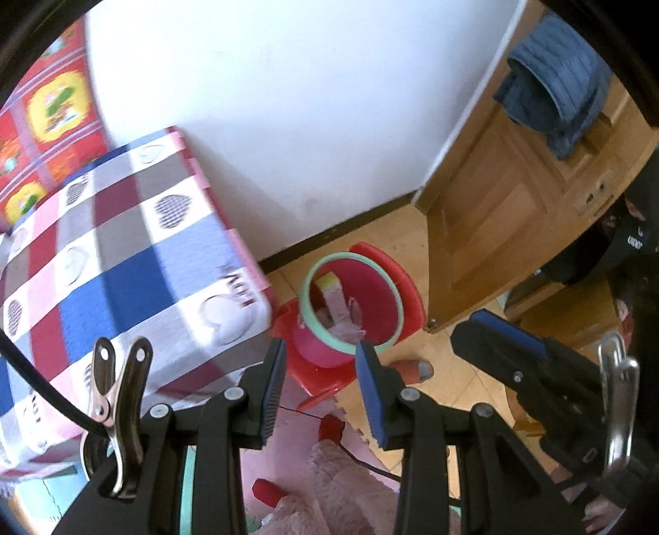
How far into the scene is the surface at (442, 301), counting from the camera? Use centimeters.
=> ~99.3 centimeters
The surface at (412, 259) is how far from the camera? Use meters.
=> ~1.231 meters
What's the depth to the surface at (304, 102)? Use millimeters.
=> ~463 millimeters
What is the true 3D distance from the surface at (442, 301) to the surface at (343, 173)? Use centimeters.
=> ~66.9 centimeters
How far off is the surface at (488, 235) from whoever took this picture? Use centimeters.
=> ~76.5 centimeters
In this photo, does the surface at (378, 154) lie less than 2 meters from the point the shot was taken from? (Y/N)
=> Y
